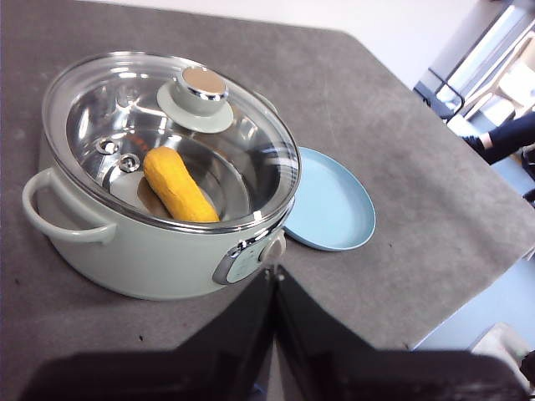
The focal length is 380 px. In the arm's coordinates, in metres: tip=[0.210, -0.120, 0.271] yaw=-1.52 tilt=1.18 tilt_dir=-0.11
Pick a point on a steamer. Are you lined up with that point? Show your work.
Steamer: at (150, 251)
Where the gripper would land if lowered vertically: below the picture
Offset right in the picture ≈ -0.043 m
Offset up in the picture ≈ 0.113 m
Picture right, in the arm's axes = (cos(yaw), sin(yaw)) = (cos(-1.52), sin(-1.52)) = (0.051, -0.999)
Picture up, in the arm's axes = (-sin(yaw), cos(yaw)) = (0.999, 0.051)
Move = offset right × picture right + offset up × picture up = -0.043 × (0.051, -0.999) + 0.113 × (0.999, 0.051) = (0.111, 0.049) m
Goal = tip + move = (0.210, -0.120) + (0.111, 0.049) = (0.321, -0.071) m
Length of the move = √(0.111² + 0.049²) = 0.121 m
Lined up (within 0.02 m)? 0.121 ≥ 0.02, so no
